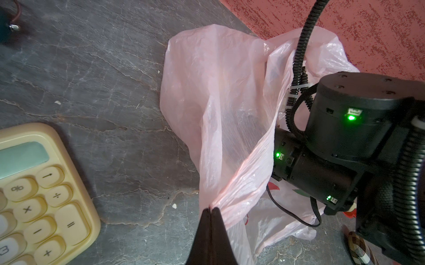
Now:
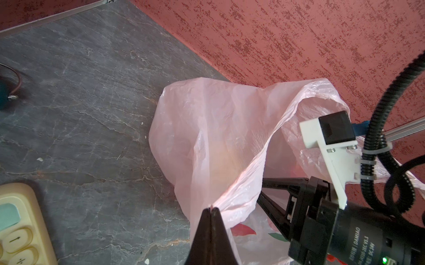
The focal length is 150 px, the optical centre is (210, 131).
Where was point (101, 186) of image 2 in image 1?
[123, 134]
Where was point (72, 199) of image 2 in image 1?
[96, 144]
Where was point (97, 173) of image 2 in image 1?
[118, 120]
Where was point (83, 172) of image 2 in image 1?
[103, 118]
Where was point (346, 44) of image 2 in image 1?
out of view
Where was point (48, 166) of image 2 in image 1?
[67, 110]
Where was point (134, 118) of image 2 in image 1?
[150, 65]
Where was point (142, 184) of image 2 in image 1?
[164, 135]
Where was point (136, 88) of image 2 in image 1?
[149, 32]
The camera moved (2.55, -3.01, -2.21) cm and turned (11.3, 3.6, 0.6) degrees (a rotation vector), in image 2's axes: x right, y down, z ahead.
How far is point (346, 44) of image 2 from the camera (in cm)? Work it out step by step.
Match in image 1: out of view, so can't triangulate
Estimated depth ≈ 47.7 cm
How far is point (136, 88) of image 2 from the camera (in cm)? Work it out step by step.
Match in image 1: (149, 32)
Lens distortion: small, but non-square pixels can throw off triangulation
Estimated depth ≈ 33.0 cm
